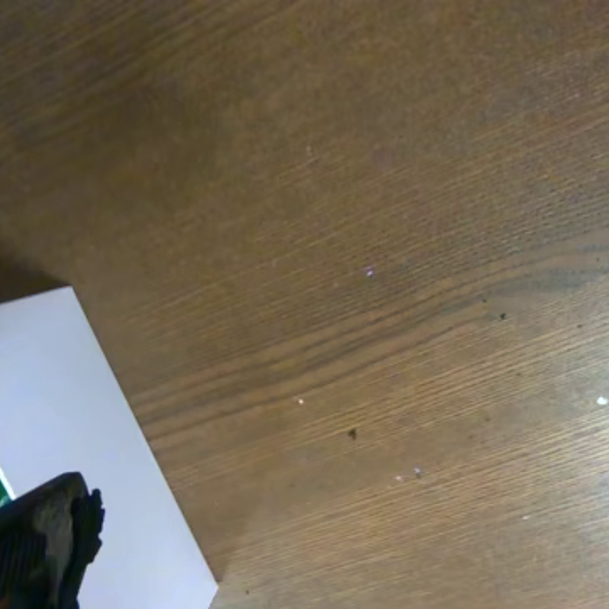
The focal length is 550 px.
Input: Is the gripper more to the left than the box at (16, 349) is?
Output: No
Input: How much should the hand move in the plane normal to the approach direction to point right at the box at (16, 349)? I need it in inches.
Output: 5.8 inches to the left and 1.7 inches down
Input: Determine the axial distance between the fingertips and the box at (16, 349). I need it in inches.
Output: 5.2 inches
